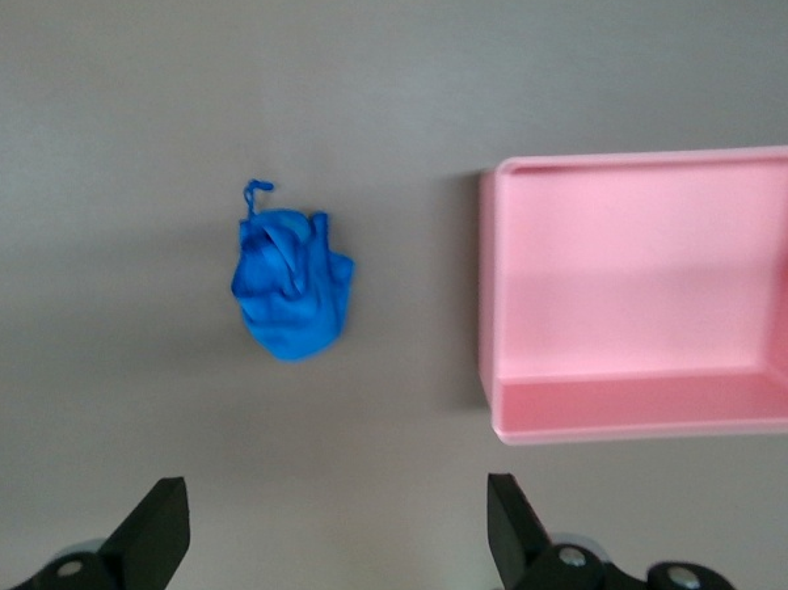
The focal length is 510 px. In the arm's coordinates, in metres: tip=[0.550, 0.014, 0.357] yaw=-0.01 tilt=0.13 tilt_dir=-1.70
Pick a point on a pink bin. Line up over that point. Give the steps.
Pink bin: at (631, 408)
Where the gripper would land: (362, 272)
Gap right in the image ≈ 0.255 m
Gap up in the image ≈ -0.123 m
Image right, in the arm's axes = (cos(yaw), sin(yaw)) = (cos(-0.01), sin(-0.01)) = (1.000, -0.010)
Image up, in the arm's axes = (-sin(yaw), cos(yaw)) = (0.010, 1.000)
Move = gap right × image right + gap up × image up = 0.255 × (1.000, -0.010) + (-0.123) × (0.010, 1.000) = (0.254, -0.126) m
Goal = tip + move = (0.550, 0.014) + (0.254, -0.126) = (0.804, -0.112) m
Length of the move = √(0.254² + (-0.126)²) = 0.284 m
Lined up already (within 0.02 m)? 0.284 ≥ 0.02, so no
